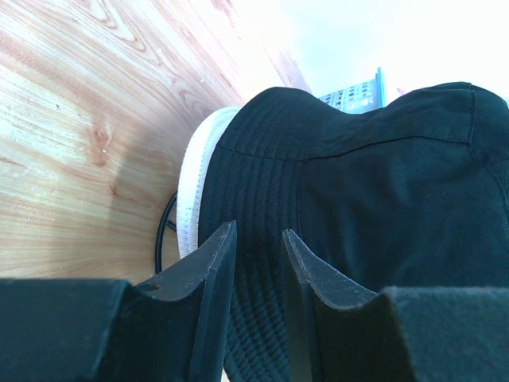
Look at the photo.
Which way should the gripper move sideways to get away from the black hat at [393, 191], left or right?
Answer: Left.
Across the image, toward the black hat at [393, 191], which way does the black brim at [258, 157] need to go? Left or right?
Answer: Right.
